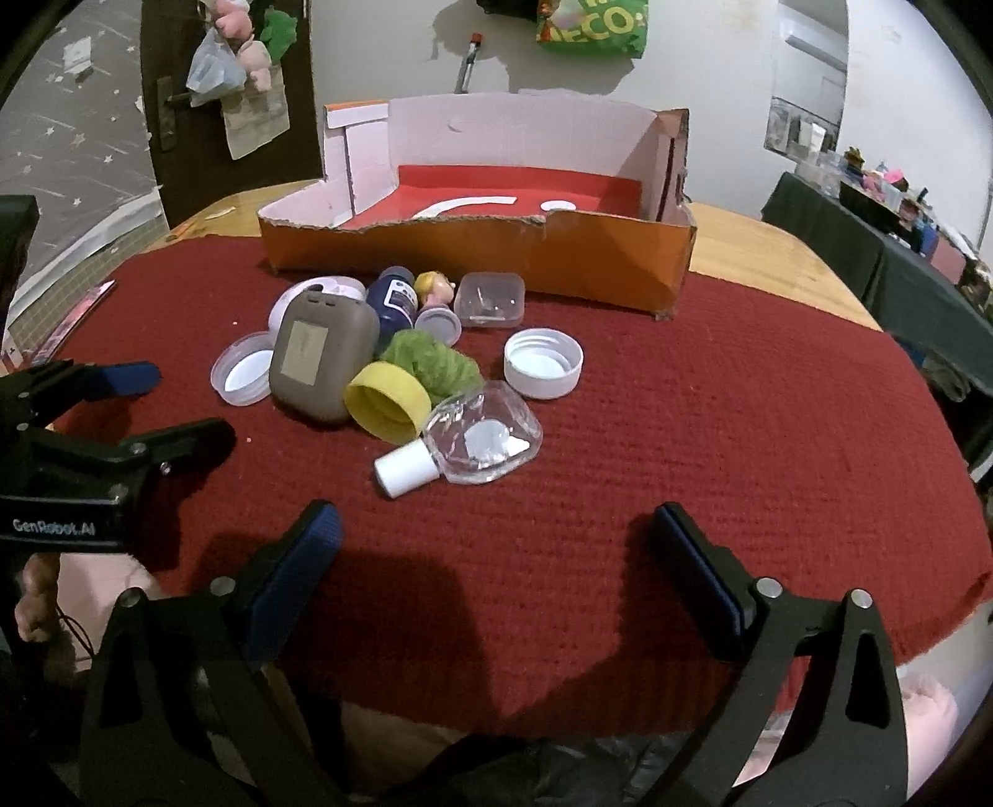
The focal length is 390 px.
Question: If one person said the yellow cap located at <388, 400> is left of the white lid and another said the white lid is left of the yellow cap located at <388, 400>, which claim would be wrong, the first claim or the second claim?
A) the second claim B) the first claim
Answer: A

Question: From the camera's viewpoint, should the yellow cap located at <388, 400> be moved left or right to close the sideways gap to the white lid?
A) left B) right
Answer: B

